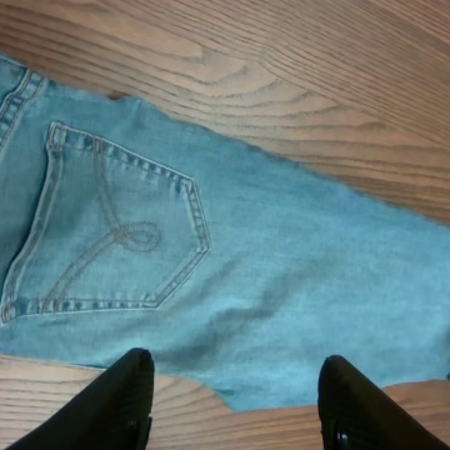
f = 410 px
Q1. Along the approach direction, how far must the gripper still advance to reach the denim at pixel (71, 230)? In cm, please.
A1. 19.1 centimeters.

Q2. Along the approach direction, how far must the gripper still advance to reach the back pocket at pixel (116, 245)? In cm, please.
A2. 20.1 centimeters.

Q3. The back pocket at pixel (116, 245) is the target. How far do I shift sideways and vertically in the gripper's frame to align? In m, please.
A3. Left 0.093 meters; down 0.078 meters.

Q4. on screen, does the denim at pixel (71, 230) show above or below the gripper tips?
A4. Above.

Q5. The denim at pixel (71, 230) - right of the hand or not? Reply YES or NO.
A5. NO.

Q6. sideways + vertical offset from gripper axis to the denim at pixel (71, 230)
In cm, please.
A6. Left 12.1 centimeters; down 6.0 centimeters.

